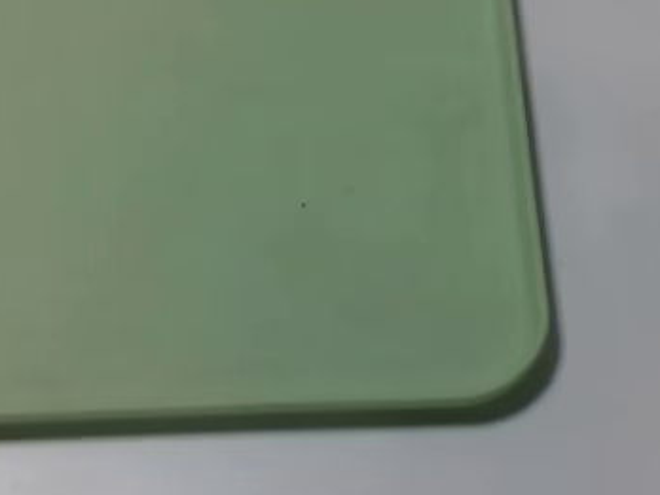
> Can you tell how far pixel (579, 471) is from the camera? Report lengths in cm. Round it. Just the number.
37
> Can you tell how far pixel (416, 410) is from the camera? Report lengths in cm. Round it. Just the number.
38
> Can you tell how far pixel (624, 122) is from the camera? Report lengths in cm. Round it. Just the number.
44
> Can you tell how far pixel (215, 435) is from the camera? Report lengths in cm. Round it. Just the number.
38
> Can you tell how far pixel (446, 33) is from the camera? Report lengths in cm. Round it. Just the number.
47
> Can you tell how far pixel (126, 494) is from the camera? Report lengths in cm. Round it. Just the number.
37
